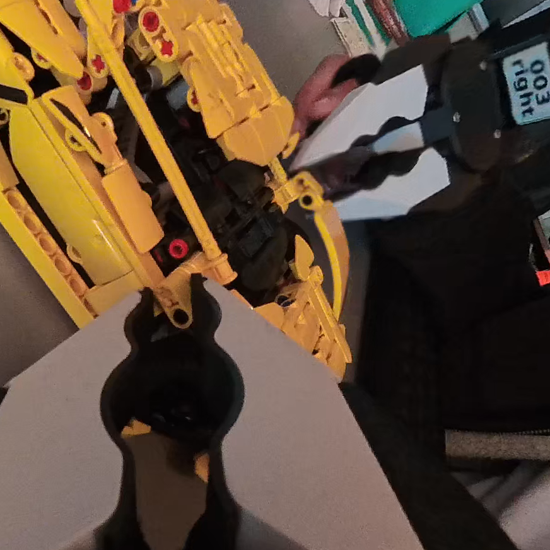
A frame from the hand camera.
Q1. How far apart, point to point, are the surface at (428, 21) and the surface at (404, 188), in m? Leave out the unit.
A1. 1.245

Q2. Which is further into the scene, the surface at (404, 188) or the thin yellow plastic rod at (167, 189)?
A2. surface at (404, 188)

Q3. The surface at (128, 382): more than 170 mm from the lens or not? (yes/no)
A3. No

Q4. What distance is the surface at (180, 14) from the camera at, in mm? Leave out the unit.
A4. 163

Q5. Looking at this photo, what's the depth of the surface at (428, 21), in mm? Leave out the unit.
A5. 1388

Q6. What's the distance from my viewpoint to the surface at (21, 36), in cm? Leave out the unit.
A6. 12.9

